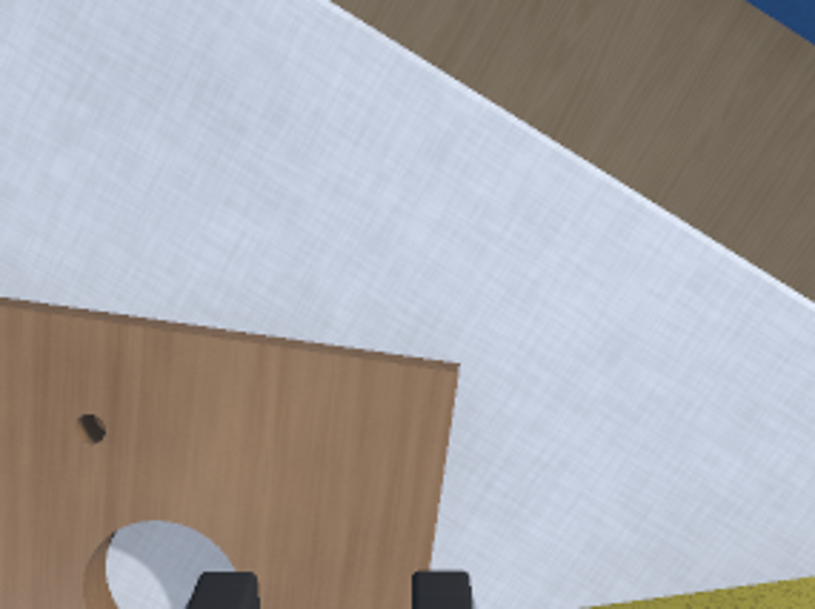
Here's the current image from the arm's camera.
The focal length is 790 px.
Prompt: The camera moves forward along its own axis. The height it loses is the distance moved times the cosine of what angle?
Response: ~8°.

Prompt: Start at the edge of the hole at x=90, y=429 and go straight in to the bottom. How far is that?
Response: ~0.012 m.

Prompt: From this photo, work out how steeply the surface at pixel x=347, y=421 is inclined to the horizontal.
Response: ~0°.

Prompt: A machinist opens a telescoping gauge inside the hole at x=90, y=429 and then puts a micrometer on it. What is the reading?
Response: ~0.008 m.

